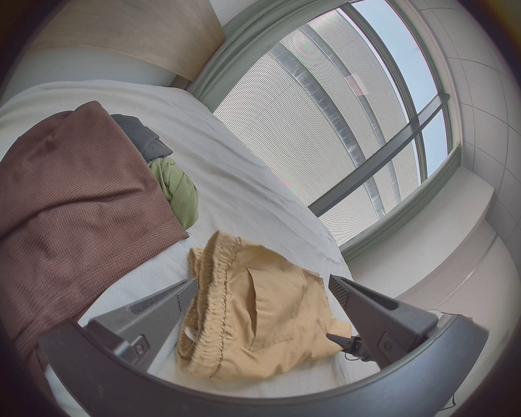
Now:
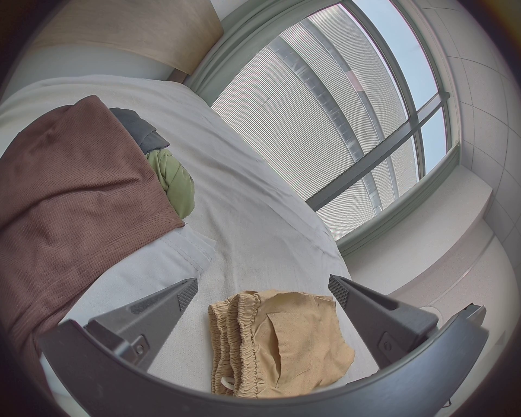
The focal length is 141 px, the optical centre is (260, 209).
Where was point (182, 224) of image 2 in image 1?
[186, 235]
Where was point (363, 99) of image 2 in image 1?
[363, 103]
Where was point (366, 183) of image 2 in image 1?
[368, 187]
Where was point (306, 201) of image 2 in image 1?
[309, 207]
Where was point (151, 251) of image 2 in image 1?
[154, 265]
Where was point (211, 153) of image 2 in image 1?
[214, 160]
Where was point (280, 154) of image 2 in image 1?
[282, 160]
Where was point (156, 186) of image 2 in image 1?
[159, 197]
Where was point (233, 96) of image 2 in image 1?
[235, 102]
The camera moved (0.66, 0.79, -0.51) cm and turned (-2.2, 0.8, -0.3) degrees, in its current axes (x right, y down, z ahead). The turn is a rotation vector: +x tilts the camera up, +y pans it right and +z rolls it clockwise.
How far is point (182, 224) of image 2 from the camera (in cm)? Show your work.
In image 1: (186, 235)
Lens distortion: too large to triangulate
Estimated depth: about 18.7 cm
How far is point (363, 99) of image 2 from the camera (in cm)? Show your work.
In image 1: (363, 103)
Lens distortion: too large to triangulate
Estimated depth: about 88.6 cm
